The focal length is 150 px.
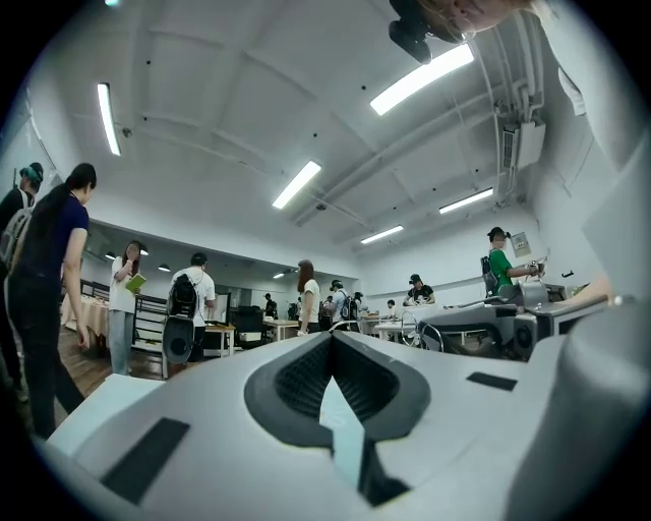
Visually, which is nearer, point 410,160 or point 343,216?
point 410,160

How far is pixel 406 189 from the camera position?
120.28 inches

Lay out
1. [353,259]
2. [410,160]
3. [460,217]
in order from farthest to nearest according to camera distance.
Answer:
[353,259] → [460,217] → [410,160]

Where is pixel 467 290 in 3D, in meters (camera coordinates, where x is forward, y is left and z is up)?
(3.315, -3.810, -0.895)

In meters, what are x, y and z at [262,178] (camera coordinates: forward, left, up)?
(2.898, 1.378, 1.680)

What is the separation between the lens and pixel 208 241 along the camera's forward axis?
2.60 metres

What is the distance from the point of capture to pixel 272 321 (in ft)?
10.35

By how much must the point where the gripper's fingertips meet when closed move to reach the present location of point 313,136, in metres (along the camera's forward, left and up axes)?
(2.053, 0.247, 2.068)

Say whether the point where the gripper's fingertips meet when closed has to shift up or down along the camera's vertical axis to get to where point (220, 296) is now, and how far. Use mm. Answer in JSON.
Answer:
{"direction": "down", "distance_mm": 481}

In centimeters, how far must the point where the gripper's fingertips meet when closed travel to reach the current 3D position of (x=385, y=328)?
230.9

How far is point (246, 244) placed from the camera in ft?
10.37

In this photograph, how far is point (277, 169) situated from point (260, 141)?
2.113ft

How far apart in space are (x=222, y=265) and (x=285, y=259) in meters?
3.41

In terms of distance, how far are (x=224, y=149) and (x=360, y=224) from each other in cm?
382.0

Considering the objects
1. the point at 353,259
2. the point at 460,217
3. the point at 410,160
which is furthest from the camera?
the point at 353,259

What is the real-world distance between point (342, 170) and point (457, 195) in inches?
114.39

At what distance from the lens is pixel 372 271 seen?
527.8 centimetres

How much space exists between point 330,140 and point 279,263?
279.7cm

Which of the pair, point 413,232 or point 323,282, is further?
point 323,282

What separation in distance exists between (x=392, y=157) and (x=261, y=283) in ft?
20.34

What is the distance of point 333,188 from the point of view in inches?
118.96

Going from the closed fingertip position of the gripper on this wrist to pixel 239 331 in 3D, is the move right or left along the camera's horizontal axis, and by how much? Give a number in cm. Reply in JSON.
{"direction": "left", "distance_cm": 157.3}

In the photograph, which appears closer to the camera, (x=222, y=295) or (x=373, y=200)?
(x=222, y=295)

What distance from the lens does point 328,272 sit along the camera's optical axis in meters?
4.61

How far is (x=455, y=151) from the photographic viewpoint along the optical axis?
6.765 ft

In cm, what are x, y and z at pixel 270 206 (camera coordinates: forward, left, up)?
(370.7, 149.4, 133.7)

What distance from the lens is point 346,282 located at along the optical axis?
18.886 feet
